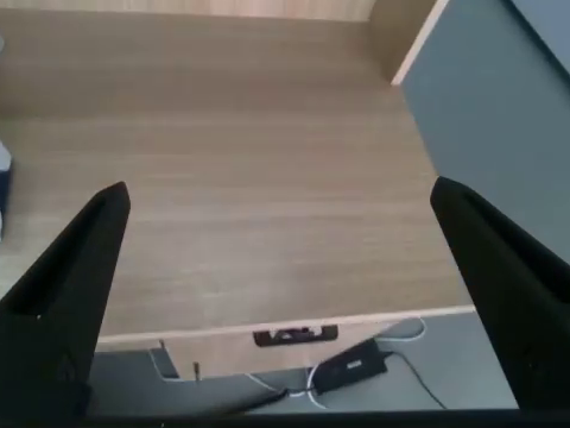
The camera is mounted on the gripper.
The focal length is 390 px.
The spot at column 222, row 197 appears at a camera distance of 45.3 centimetres.
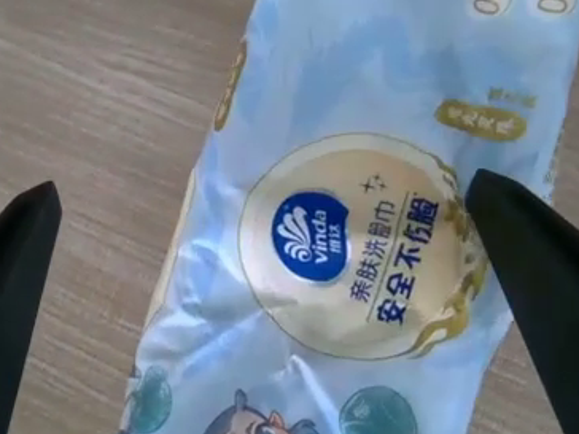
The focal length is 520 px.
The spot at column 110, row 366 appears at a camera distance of 23.4 centimetres.
